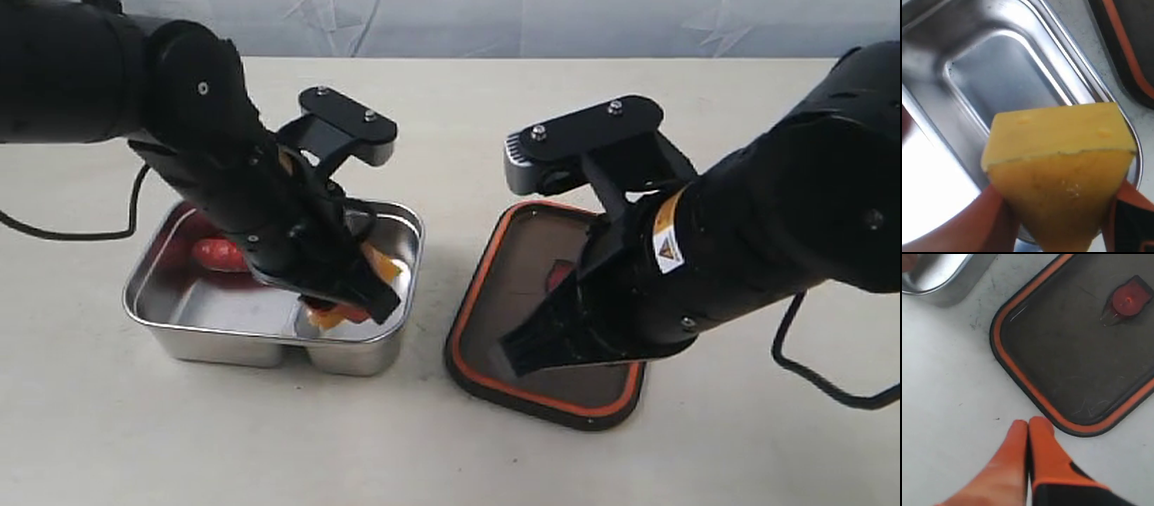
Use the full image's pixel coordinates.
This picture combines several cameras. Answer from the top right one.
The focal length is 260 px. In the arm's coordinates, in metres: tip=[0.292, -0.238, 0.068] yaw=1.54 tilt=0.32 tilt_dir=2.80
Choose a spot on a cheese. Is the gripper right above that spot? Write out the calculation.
Cheese: at (1062, 152)
Spot straight below the gripper: (1059, 183)
Error right in the image ≈ -0.005 m
Error up in the image ≈ 0.023 m
Image right, in the arm's axes = (cos(yaw), sin(yaw)) = (cos(1.54), sin(1.54)) = (0.031, 1.000)
Image up, in the arm's axes = (-sin(yaw), cos(yaw)) = (-1.000, 0.031)
Move = error right × image right + error up × image up = -0.005 × (0.031, 1.000) + 0.023 × (-1.000, 0.031) = (-0.023, -0.004) m
New position = tip + move = (0.292, -0.238) + (-0.023, -0.004) = (0.269, -0.242) m
Distance to move = √((-0.023)² + (-0.004)²) = 0.023 m
Lined up (within 0.02 m)? 0.023 ≥ 0.02, so no
